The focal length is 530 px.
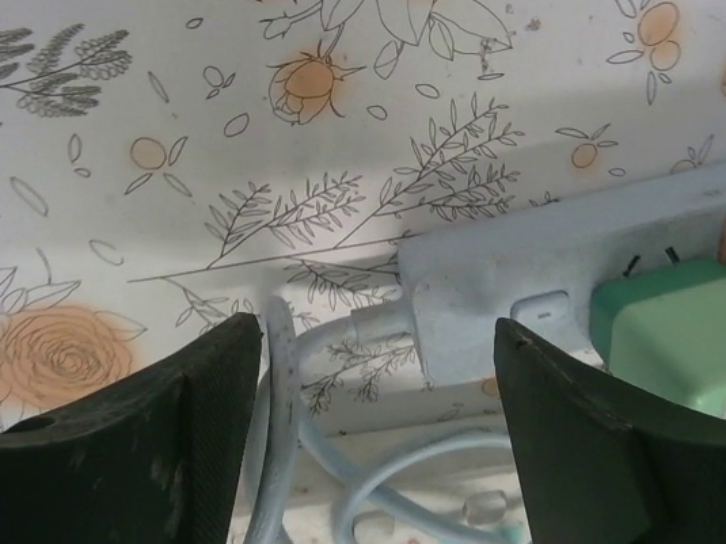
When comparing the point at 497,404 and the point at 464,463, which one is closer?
the point at 464,463

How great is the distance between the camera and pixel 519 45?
149 millimetres

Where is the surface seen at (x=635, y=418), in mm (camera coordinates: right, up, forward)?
(39, -21, 76)

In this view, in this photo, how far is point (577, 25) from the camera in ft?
0.49

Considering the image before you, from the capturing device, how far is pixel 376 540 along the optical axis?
196 millimetres

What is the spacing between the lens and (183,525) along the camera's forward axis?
3.70 inches

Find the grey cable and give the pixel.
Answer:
(282, 380)

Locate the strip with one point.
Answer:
[512,285]

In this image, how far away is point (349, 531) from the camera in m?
0.19

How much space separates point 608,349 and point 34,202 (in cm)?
16.9

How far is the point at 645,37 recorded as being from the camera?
15.4 cm

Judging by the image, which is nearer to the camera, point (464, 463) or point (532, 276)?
point (532, 276)

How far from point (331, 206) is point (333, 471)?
9.3 centimetres

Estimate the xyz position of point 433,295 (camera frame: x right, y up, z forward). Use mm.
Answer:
(20, -7, 153)

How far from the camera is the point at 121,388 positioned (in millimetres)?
93

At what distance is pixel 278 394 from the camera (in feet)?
0.49

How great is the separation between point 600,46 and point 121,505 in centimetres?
16.3

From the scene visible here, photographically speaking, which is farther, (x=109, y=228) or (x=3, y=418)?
(x=3, y=418)

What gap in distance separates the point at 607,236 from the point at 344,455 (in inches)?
4.63
